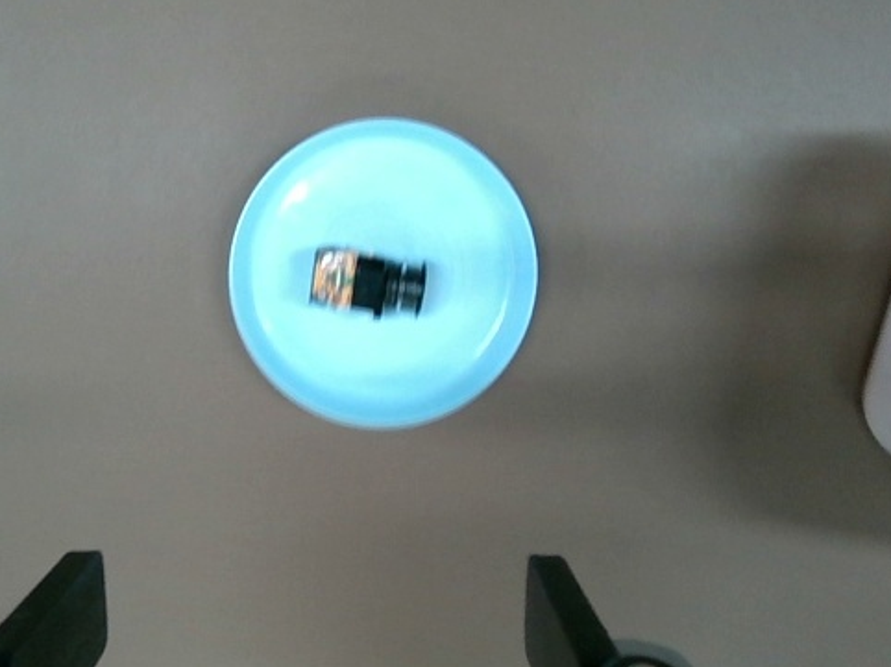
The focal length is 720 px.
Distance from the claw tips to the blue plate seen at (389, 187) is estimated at 30.8cm.
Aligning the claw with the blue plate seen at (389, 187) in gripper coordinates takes 2.7cm right and 12.1cm up.
